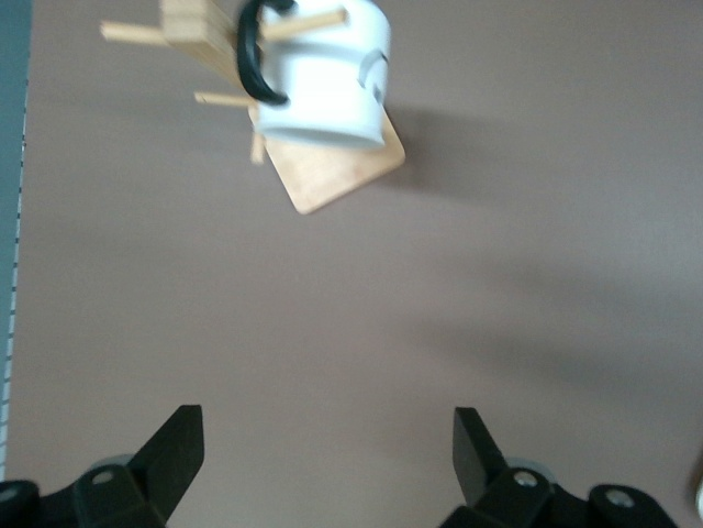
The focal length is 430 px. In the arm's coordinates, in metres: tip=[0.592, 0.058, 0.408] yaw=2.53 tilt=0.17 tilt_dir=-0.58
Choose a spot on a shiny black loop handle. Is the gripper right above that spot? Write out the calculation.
Shiny black loop handle: at (255, 85)
Where the gripper would land: (399, 286)
Offset right in the picture ~ -0.062 m
Offset up in the picture ~ 0.163 m
Picture right, in the arm's axes = (cos(yaw), sin(yaw)) = (cos(2.53), sin(2.53)) = (-0.819, 0.574)
Picture up, in the arm's axes = (-sin(yaw), cos(yaw)) = (-0.574, -0.819)
Move = offset right * picture right + offset up * picture up = -0.062 * (-0.819, 0.574) + 0.163 * (-0.574, -0.819) = (-0.043, -0.169) m
New position = tip + move = (0.592, 0.058) + (-0.043, -0.169) = (0.549, -0.111) m
Length of the move = sqrt((-0.043)**2 + (-0.169)**2) = 0.174 m
Lined up (within 0.02 m)? 0.174 >= 0.02, so no
